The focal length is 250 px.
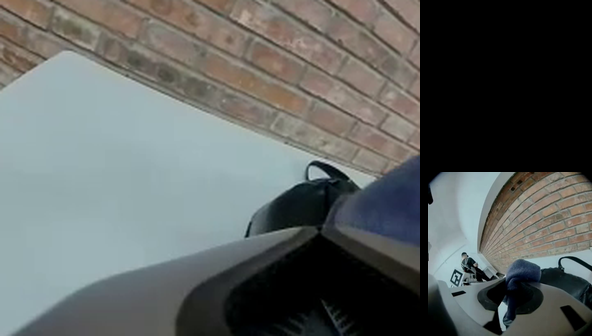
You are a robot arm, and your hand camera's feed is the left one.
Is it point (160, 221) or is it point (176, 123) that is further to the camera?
point (176, 123)

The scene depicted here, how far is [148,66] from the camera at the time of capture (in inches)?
18.62

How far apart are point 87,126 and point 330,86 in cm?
43.8

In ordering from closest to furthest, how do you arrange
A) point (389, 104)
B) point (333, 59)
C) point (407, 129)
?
point (333, 59) < point (389, 104) < point (407, 129)

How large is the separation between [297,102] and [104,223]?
39.6 cm

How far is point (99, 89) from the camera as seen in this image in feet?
1.444

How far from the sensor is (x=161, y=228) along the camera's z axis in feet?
1.079

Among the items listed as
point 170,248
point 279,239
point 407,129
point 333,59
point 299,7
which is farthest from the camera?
point 407,129

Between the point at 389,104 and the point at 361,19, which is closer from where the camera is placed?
the point at 361,19

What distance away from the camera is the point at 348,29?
1.169ft

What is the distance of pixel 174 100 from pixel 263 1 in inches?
10.17

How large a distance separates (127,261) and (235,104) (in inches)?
13.47

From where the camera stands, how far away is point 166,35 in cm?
42.7

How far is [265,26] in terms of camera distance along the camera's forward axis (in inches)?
15.25

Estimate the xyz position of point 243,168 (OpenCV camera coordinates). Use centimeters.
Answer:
(5.9, 0.1, 45.6)

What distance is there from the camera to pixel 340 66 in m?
0.409

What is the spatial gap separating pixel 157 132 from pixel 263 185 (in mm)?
200

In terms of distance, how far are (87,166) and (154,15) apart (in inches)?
10.69

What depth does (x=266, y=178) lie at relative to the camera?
0.461 meters

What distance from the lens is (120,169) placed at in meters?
0.358

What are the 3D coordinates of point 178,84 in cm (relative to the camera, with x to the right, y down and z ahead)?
(-6.8, -15.9, 48.9)

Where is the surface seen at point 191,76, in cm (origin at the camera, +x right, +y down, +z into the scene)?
(-4.3, -17.2, 47.4)

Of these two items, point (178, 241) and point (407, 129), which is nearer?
point (178, 241)
